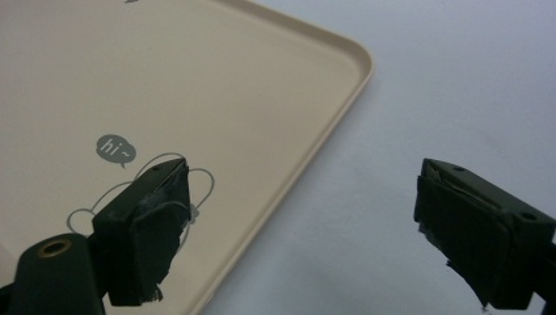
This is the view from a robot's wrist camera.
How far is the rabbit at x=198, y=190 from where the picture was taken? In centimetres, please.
Looks like 17.5 cm.
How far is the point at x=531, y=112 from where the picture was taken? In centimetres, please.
Looks like 21.5 cm.
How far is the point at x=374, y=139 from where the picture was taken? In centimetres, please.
Looks like 19.9 cm.
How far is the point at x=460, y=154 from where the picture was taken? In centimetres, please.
Looks like 19.3 cm.
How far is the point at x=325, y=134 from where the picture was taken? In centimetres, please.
Looks like 18.8 cm.
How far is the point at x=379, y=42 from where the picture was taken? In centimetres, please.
Looks like 26.0 cm.
